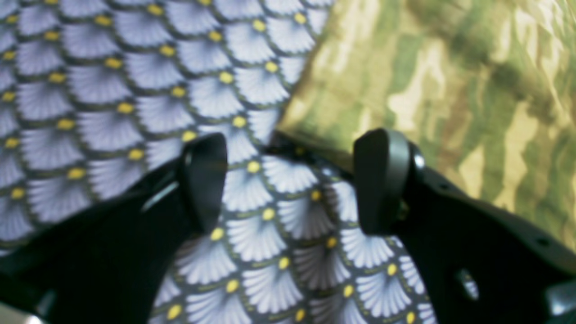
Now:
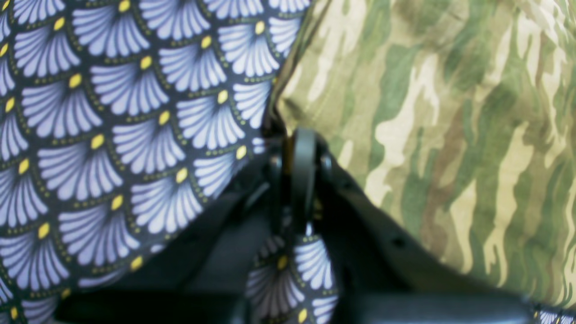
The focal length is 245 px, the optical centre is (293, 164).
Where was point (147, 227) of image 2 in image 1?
hidden
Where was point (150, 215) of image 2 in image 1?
hidden
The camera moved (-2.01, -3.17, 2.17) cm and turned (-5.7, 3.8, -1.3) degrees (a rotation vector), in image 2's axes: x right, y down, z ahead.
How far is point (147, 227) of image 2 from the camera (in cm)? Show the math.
Match in image 1: hidden, so can't triangulate
Estimated depth ≈ 10.5 cm
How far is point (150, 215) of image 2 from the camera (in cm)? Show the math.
Match in image 1: hidden, so can't triangulate
Estimated depth ≈ 10.6 cm
